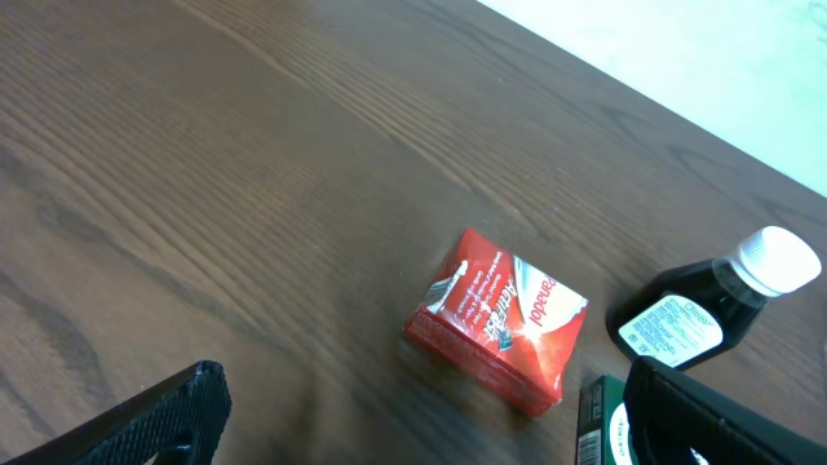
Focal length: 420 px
The gripper lines up with the green box at (x=597, y=420) by moving to the right.
To place the red box at (x=498, y=318) at the white cap at (x=777, y=261), the robot would have to move it horizontally to the right in the image.
Looking at the image, the green box at (x=597, y=420) is positioned relative to the red box at (x=498, y=318) in this vertical direction: down.
